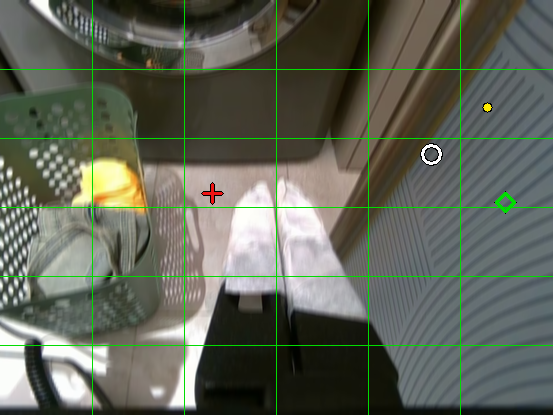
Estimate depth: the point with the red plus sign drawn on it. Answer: 90.3cm
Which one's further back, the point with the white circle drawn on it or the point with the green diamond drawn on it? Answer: The point with the white circle drawn on it
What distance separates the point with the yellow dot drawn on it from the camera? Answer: 30.4cm
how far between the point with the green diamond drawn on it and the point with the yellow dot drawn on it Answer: 7.7cm
